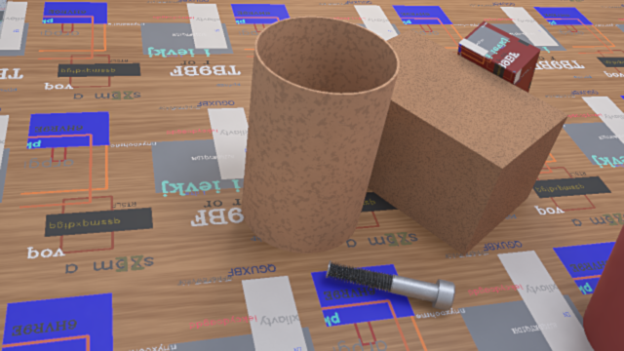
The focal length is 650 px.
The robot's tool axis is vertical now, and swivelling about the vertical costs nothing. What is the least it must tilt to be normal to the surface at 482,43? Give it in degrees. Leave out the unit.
18
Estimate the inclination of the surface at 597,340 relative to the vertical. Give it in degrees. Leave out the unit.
7
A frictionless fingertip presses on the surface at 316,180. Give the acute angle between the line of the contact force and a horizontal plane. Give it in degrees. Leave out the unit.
0
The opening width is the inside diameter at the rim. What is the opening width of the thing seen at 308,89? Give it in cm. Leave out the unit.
7
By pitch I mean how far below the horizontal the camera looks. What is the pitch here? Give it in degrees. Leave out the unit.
41
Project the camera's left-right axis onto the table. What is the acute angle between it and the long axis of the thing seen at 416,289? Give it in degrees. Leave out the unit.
10
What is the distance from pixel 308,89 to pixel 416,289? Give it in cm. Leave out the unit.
12
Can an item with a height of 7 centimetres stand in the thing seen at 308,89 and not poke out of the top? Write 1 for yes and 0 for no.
1
